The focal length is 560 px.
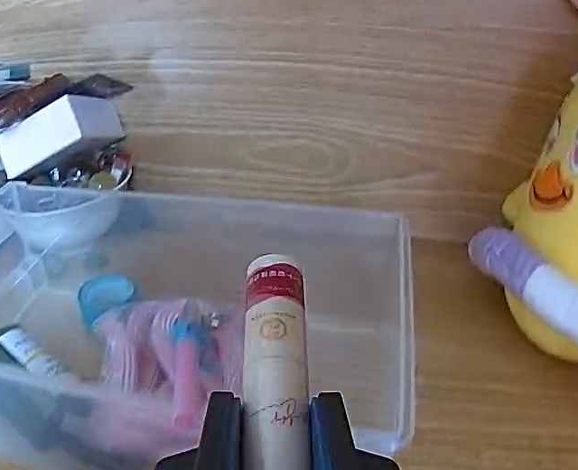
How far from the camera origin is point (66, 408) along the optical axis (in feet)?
0.649

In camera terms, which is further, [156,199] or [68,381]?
[156,199]

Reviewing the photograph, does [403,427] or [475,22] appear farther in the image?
[475,22]

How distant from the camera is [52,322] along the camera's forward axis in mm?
335

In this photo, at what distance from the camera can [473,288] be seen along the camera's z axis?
1.234 ft

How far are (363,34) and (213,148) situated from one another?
0.144 m

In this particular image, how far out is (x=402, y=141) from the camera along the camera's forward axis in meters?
0.397

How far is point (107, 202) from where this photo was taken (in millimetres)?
331

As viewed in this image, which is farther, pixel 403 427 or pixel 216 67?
pixel 216 67

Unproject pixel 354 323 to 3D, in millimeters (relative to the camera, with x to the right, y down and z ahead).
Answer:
(40, 54, 338)

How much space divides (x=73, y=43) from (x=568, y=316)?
393 millimetres

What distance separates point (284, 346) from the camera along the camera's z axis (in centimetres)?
13.0

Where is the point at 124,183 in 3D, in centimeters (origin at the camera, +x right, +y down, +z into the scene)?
(-11.9, -3.8, 39.2)

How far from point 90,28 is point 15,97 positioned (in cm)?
7.9

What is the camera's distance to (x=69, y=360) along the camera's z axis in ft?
1.000

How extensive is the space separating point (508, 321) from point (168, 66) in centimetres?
30.2

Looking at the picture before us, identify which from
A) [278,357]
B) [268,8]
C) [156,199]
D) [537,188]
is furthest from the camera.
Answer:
[268,8]

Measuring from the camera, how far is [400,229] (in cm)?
29.3

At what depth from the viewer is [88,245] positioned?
0.354 meters

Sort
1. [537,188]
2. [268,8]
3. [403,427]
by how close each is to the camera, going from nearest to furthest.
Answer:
[403,427] → [537,188] → [268,8]

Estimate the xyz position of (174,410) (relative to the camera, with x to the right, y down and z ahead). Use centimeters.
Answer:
(-4.0, 6.1, 18.5)

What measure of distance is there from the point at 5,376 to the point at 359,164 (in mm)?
293

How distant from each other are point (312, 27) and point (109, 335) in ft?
0.797
